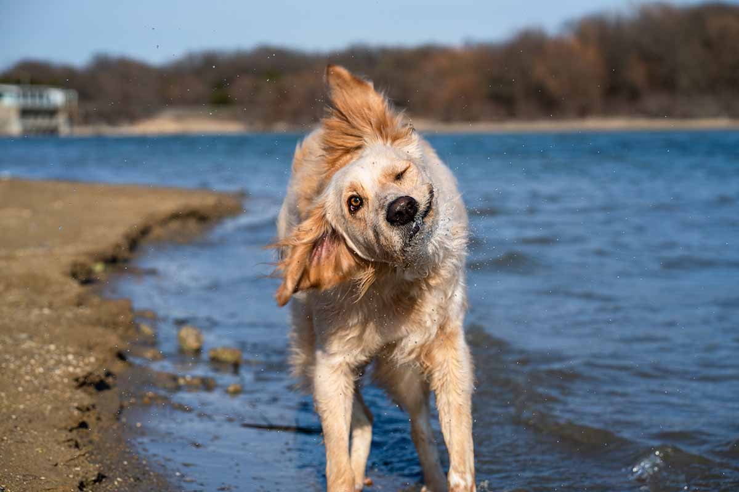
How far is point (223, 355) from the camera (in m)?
6.46
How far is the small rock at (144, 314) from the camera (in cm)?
766.4
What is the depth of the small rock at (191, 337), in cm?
671.9
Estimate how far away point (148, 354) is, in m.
6.39
